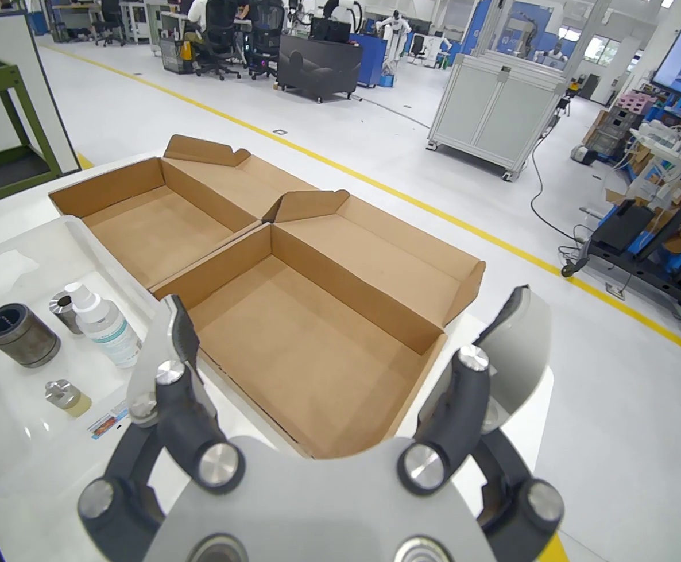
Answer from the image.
Assess if the point at (316, 137) is at a larger distance from the camera than the point at (82, 231). (Y/N)
Y
Which is the more faraway one, the point at (96, 92) or the point at (55, 166)?
point at (96, 92)
The point at (132, 109) vs the point at (231, 295): is the first one farther from the camera? (Y/N)
Y
What distance is there between the point at (132, 109) and the point at (82, 231)? [metres] Number only.
2.99
Along the viewing direction, how far away is the point at (220, 38)? [metres] Number only.
3.39
The point at (231, 295) is how far from the point at (220, 38)? [metres] Number only.
4.65
